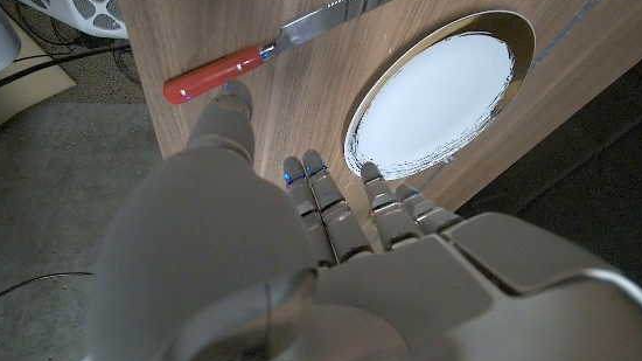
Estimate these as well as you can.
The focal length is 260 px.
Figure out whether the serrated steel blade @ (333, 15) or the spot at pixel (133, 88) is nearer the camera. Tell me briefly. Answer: Closer: the serrated steel blade @ (333, 15)
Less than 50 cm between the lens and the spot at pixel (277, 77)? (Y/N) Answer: Y
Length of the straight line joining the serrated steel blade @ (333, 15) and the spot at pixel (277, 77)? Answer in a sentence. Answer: It's about 7.1 cm.
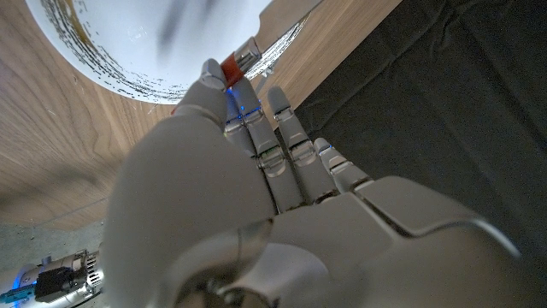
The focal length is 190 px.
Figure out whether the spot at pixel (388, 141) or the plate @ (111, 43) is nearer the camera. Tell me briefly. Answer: Closer: the plate @ (111, 43)
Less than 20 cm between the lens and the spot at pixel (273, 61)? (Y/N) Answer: N
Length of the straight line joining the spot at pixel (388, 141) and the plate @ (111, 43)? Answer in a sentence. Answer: It's about 55.2 cm.
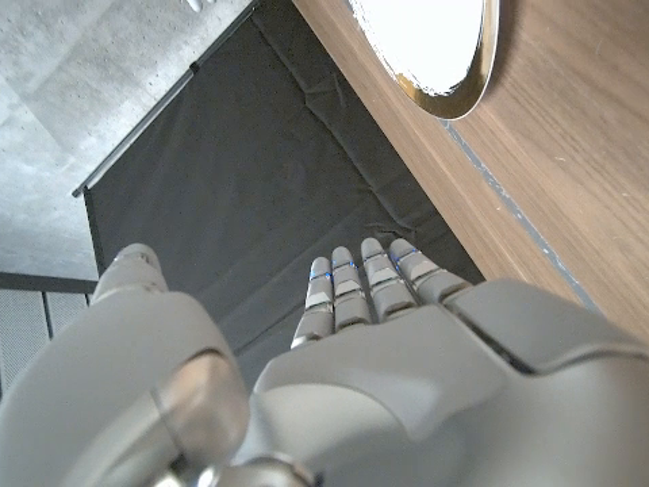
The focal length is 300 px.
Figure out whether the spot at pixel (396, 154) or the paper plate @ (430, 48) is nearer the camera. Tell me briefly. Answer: Closer: the paper plate @ (430, 48)
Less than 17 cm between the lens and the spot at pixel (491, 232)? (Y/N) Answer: N
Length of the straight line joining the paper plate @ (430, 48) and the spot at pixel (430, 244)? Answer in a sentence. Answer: It's about 34.8 cm.
